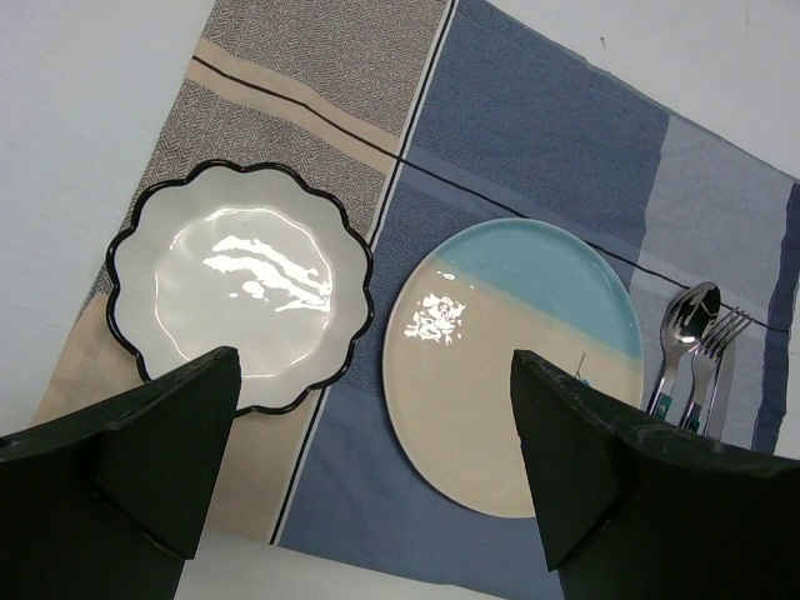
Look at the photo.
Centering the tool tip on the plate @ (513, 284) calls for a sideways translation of 0.093 metres to the right.
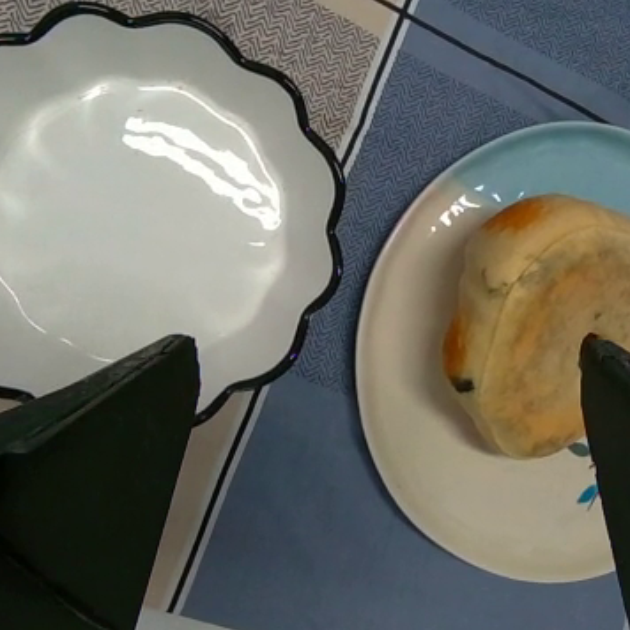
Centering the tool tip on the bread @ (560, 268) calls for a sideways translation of 0.059 metres to the right.
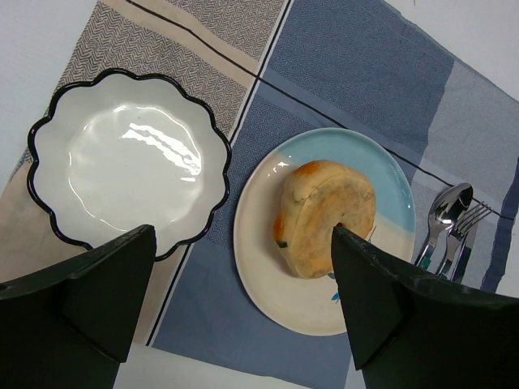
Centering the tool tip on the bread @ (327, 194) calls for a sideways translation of 0.064 metres to the right.
